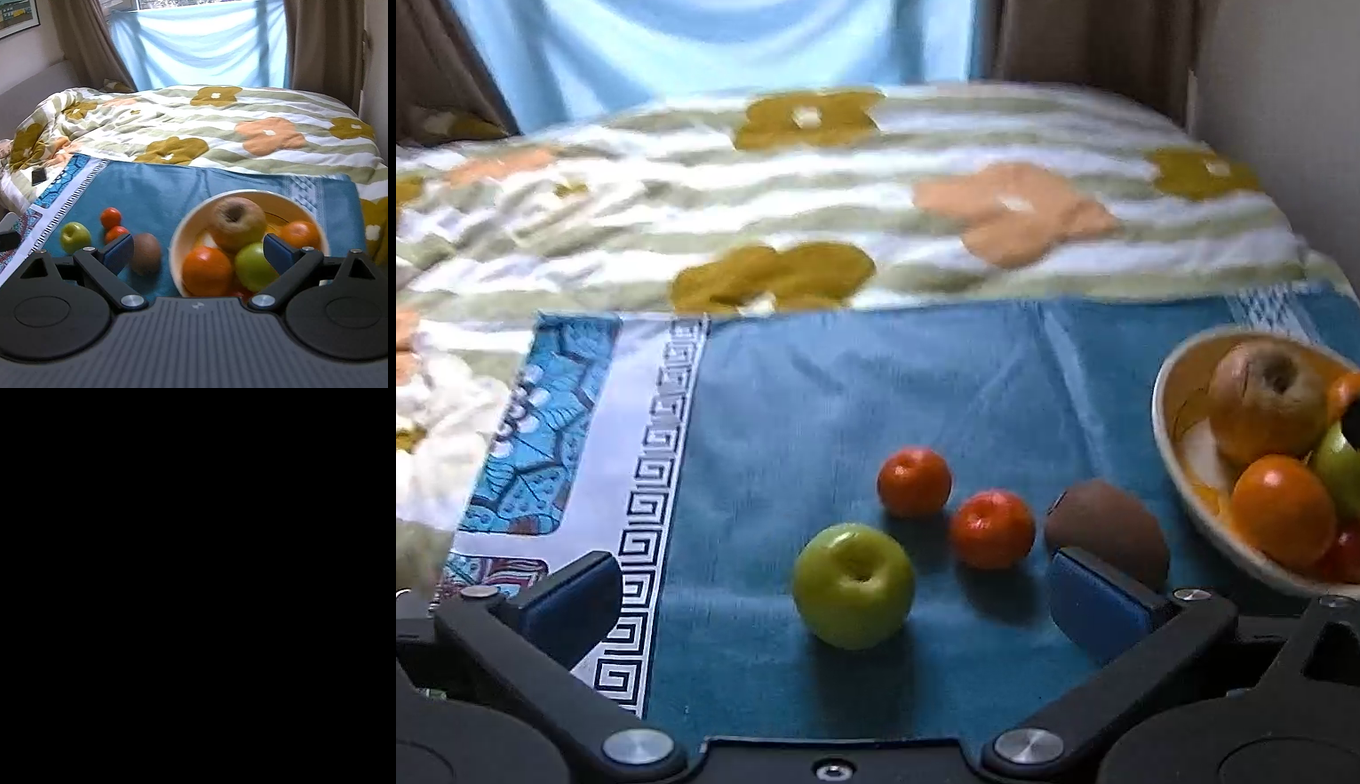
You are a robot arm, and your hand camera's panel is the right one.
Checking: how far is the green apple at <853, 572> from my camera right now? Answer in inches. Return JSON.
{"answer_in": 10.4}
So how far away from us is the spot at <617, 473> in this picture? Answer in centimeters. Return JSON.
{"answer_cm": 35.6}
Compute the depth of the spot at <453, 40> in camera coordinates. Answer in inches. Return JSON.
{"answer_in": 47.8}
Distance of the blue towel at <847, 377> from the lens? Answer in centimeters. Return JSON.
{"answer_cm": 41.4}
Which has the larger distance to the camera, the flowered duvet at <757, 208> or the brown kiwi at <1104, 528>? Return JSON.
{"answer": "flowered duvet"}
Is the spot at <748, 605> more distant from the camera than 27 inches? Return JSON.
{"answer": false}
